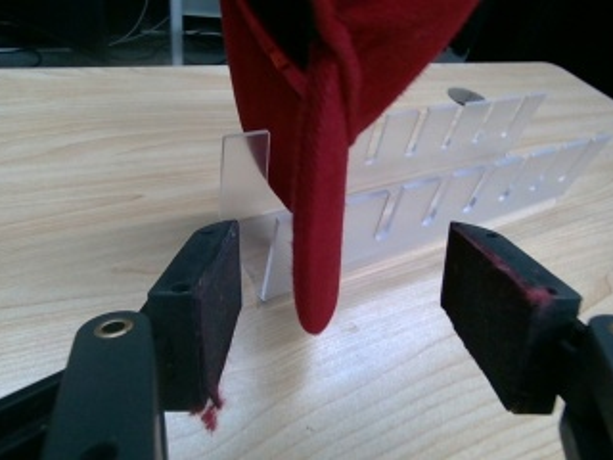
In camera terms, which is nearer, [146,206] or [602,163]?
[146,206]

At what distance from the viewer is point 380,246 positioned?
269 millimetres

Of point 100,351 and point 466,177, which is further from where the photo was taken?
point 466,177

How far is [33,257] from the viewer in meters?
0.234

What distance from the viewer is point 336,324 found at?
0.246 m

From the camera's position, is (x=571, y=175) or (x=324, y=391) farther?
(x=571, y=175)

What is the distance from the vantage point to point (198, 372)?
75mm

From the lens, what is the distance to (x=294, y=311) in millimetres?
246

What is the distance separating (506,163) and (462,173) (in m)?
0.047

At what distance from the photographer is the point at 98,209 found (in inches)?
10.69

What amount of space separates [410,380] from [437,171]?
213 mm

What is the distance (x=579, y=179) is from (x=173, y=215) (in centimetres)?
41.1

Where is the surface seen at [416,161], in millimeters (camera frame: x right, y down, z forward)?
(93, -57, 352)

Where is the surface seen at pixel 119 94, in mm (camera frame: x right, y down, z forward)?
(-168, -121, 370)

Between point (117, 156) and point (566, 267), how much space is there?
35.9 centimetres

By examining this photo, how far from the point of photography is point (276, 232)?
0.206 meters

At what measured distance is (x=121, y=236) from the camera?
0.853 ft

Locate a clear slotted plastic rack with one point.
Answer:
[472, 192]
